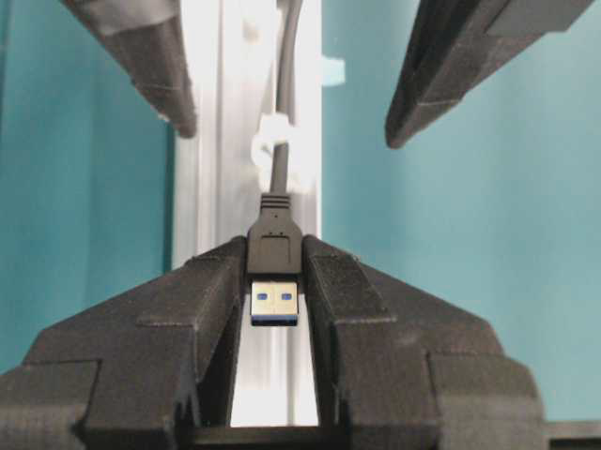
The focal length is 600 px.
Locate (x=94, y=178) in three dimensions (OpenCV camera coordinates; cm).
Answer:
(-8.9, -1.9, 27.3)

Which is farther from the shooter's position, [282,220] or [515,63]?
[515,63]

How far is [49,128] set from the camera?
0.906ft

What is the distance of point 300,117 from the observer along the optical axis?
0.861ft

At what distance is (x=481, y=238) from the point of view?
26.9 centimetres

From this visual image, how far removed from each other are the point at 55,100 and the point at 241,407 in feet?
0.54

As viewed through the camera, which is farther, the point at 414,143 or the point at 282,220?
the point at 414,143

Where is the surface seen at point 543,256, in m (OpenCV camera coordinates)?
(0.114, 0.016, 0.268)

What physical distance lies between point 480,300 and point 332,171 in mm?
87

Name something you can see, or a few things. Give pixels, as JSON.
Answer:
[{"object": "small white ring", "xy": [274, 141]}, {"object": "USB cable", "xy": [284, 94]}]

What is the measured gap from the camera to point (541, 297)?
10.45 inches

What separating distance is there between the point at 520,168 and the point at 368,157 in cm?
7.0

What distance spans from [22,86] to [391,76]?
173 mm

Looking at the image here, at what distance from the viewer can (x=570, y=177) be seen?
27.4 centimetres

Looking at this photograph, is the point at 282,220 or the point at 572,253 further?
the point at 572,253

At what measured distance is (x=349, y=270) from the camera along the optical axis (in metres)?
0.12

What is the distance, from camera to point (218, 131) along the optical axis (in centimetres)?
26.2

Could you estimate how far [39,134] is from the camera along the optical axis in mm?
276
